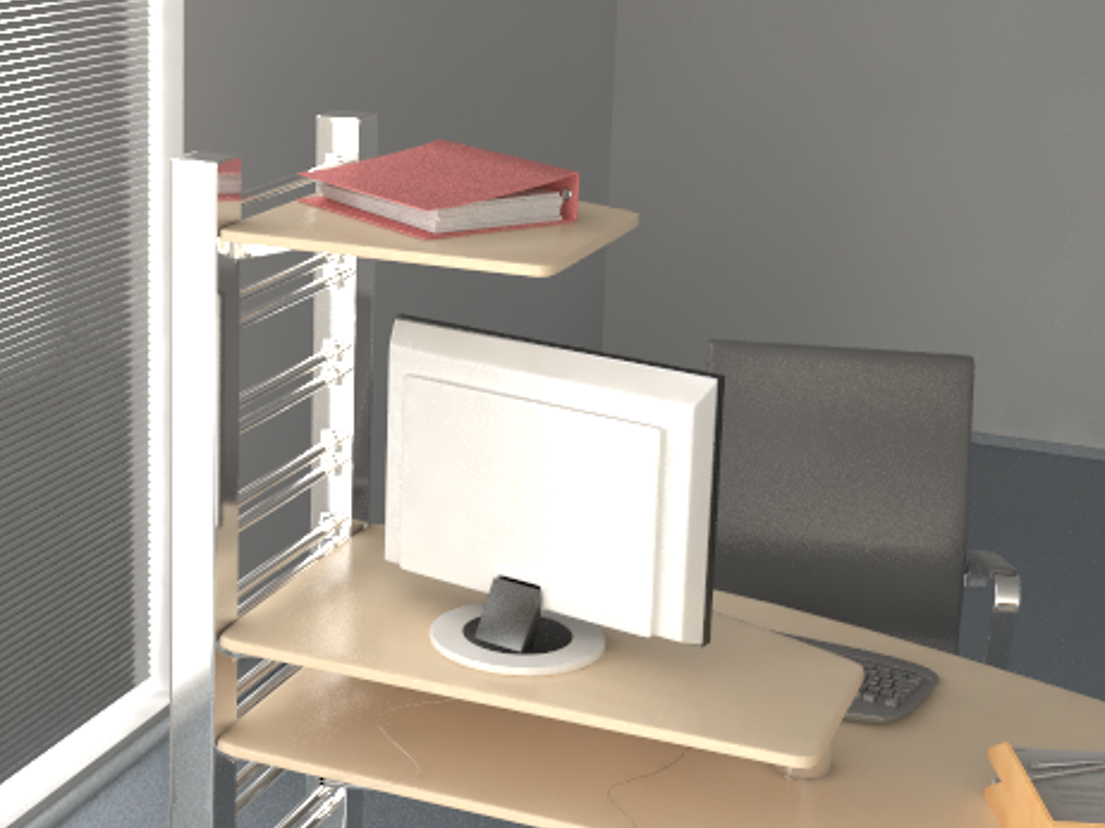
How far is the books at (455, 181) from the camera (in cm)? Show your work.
Opposite edges: (331, 201), (576, 174)
Actual size: about 35.0 cm
Size in the image = sqrt((576 - 331)^2 + (201 - 174)^2) = 246 px
Focal length: about 2120 px
Distance from the camera = focal length * actual size / size in the image = 2120 * 35.0 / 246 = 301.6 cm
